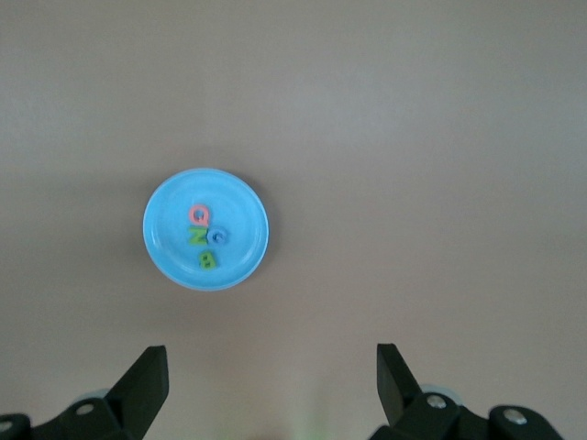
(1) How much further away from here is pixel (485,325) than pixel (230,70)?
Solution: 0.110 m
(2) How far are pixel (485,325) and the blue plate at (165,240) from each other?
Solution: 0.587 m
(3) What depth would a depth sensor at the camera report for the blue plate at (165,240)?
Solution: 0.580 m
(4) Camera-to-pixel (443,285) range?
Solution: 0.625 m
